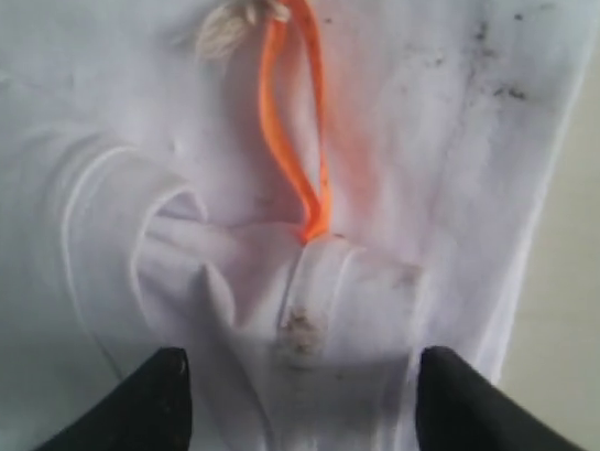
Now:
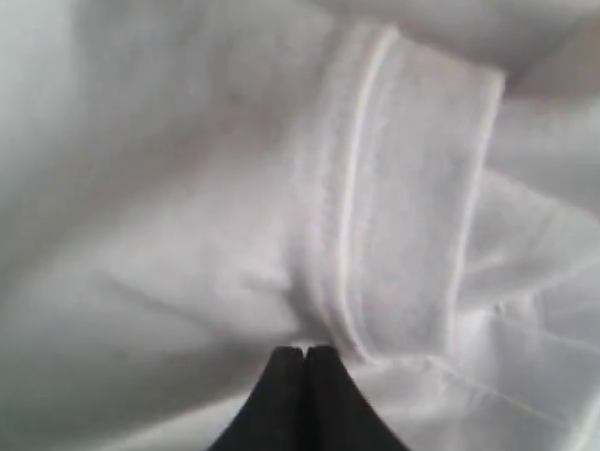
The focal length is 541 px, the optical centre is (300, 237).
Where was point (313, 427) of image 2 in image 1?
on the gripper
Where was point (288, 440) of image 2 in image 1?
on the gripper
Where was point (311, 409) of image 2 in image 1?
on the gripper
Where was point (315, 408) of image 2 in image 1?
on the gripper
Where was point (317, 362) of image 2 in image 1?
on the gripper
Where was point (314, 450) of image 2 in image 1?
on the gripper
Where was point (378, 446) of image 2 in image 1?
on the gripper
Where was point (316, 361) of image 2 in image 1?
on the gripper
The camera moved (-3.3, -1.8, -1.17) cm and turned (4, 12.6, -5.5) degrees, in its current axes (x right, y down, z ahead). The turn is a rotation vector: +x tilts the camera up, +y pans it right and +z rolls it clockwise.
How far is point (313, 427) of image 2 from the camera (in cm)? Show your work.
Match in image 1: it moves with the camera, so can't triangulate
Depth ≈ 9.3 cm
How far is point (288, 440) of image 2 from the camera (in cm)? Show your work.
Match in image 1: it moves with the camera, so can't triangulate
Depth ≈ 8.1 cm
